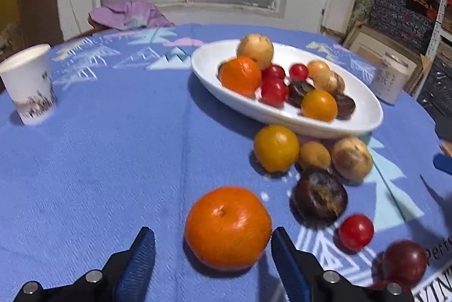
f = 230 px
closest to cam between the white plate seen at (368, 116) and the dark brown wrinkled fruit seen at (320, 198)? dark brown wrinkled fruit
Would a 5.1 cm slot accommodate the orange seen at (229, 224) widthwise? yes
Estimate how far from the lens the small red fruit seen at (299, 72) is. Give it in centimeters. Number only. 28
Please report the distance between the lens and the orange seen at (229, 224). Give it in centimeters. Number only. 10
